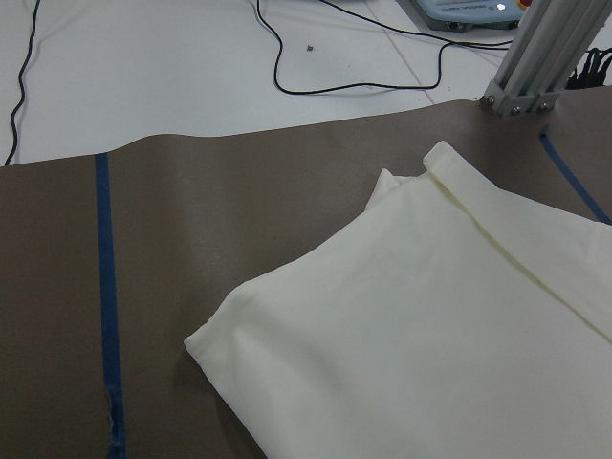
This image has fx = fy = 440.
Tell me the distance between the camera and the spot at pixel (583, 407). Roughly is fine.
Answer:
Around 280 millimeters.
Looking at this photo, what's the depth of the spot at pixel (60, 36)? Roughly is fine.
Answer:
I'd estimate 630 millimeters.
So how far away from us is the spot at pixel (455, 124) in this picture? Roughly is fine.
Answer:
Somewhere near 429 millimeters.
Need the farther of the spot at pixel (208, 327) and the spot at pixel (289, 50) from the camera.
Answer:
The spot at pixel (289, 50), by depth.
Range to the spot at pixel (11, 441)? Roughly is fine.
Answer:
Roughly 245 millimeters from the viewpoint.
